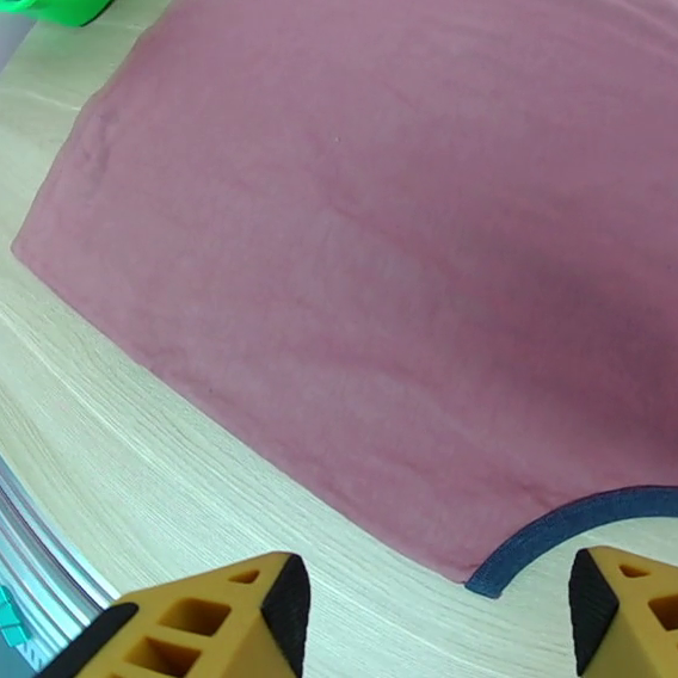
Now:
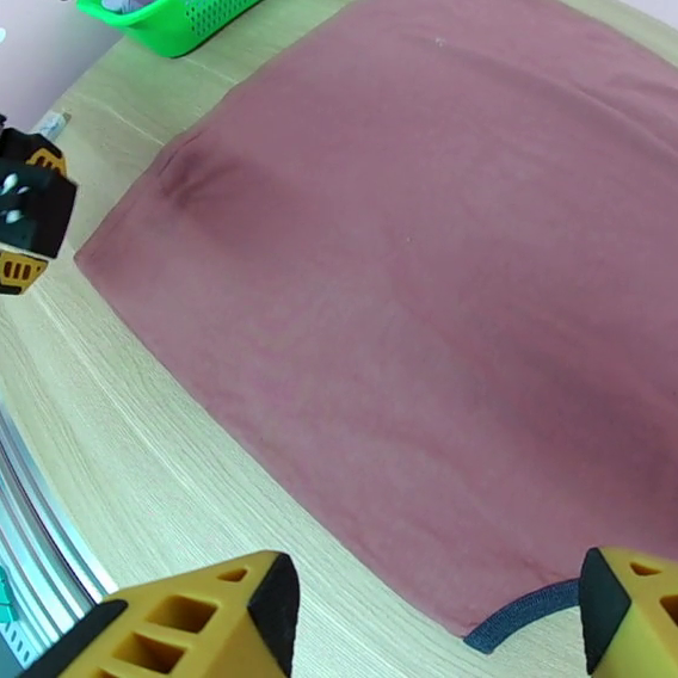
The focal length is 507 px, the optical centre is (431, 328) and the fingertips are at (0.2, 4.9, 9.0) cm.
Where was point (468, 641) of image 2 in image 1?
[470, 587]
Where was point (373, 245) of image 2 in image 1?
[298, 153]
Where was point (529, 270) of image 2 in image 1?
[477, 147]
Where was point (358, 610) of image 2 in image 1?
[345, 566]
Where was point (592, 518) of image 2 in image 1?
[591, 424]
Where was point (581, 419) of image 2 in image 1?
[563, 308]
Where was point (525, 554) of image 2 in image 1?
[520, 476]
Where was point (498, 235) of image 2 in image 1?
[436, 116]
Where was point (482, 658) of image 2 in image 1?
[491, 602]
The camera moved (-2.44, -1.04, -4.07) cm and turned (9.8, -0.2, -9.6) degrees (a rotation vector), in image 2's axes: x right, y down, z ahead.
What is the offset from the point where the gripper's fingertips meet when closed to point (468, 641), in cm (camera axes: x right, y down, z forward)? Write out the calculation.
Match in image 1: (470, 587)
Lens distortion: too large to triangulate
Depth ≈ 24.1 cm
Right of the camera ≈ 2.0 cm
Down from the camera ≈ 17.6 cm
Offset = (right, down, depth) − fingertips = (2.0, 17.6, 24.1) − (0.2, 4.9, 9.0) = (1.8, 12.7, 15.1) cm
Would closing now pinch that exact spot? no
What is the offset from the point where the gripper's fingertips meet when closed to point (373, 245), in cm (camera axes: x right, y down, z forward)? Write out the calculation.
Match in image 1: (298, 153)
Lens distortion: too large to triangulate
Depth ≈ 33.0 cm
Right of the camera ≈ -3.9 cm
Down from the camera ≈ -5.5 cm
Offset = (right, down, depth) − fingertips = (-3.9, -5.5, 33.0) − (0.2, 4.9, 9.0) = (-4.1, -10.4, 24.0) cm
Would closing now pinch that exact spot? no
